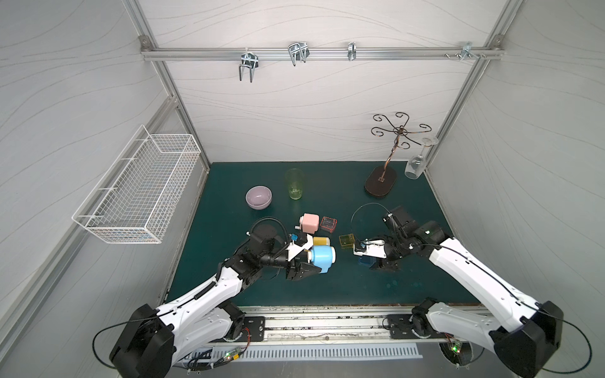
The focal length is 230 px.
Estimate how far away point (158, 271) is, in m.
0.85
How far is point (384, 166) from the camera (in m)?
1.04
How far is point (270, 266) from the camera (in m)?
0.66
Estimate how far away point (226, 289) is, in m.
0.53
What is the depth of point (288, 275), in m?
0.66
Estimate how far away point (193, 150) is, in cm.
78.4
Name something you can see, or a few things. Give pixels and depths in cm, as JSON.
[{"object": "red transparent tray", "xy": [329, 226], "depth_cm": 99.5}, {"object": "white wire basket", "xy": [151, 175], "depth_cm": 75.6}, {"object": "copper glass holder stand", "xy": [382, 179], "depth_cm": 114.4}, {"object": "green glass tumbler", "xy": [294, 176], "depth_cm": 100.9}, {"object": "lilac ceramic bowl", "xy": [259, 197], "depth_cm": 104.7}]
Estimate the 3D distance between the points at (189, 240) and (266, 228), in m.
0.51
